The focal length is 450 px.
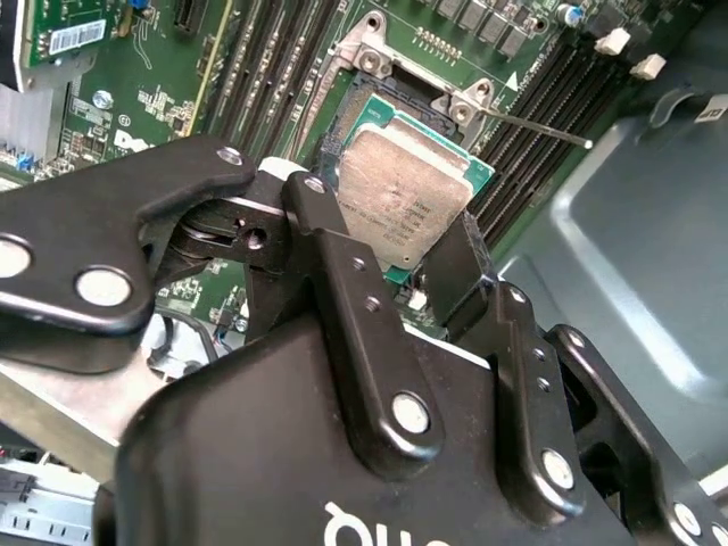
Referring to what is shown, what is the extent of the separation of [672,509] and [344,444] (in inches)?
2.62

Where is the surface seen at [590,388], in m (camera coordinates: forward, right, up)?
(0.110, 0.056, -0.029)

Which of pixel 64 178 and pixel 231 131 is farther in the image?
pixel 231 131

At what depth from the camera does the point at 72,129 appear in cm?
20.9

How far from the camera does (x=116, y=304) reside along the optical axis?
0.060 meters

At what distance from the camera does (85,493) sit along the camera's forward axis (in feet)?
0.800

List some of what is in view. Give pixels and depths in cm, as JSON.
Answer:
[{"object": "cpu", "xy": [403, 205], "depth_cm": 15.1}]

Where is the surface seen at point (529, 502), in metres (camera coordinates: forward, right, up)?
(0.068, 0.026, -0.035)

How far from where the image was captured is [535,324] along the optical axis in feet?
0.374

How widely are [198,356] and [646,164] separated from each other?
0.940ft

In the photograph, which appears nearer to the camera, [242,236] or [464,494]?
[464,494]

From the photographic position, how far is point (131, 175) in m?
0.083

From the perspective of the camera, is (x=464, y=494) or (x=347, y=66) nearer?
(x=464, y=494)

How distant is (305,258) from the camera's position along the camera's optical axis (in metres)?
0.095

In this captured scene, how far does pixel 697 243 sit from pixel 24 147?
0.919 ft

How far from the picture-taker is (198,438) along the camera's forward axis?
54 millimetres

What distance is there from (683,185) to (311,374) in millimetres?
173

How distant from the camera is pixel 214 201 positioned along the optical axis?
0.332 feet
